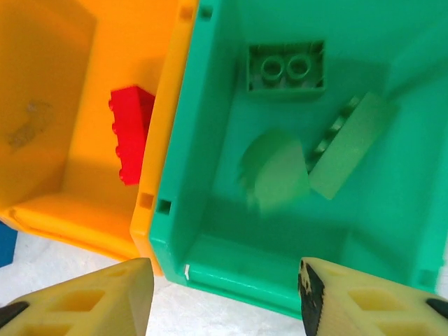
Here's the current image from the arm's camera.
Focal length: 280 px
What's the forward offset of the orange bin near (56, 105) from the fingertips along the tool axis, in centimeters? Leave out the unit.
12.8
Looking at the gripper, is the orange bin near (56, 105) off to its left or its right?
left
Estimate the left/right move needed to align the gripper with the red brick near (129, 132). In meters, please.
left: 0.061
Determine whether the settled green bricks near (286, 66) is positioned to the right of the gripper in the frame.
Yes
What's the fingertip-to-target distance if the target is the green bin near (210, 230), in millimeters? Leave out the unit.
108
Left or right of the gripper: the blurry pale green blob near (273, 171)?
right
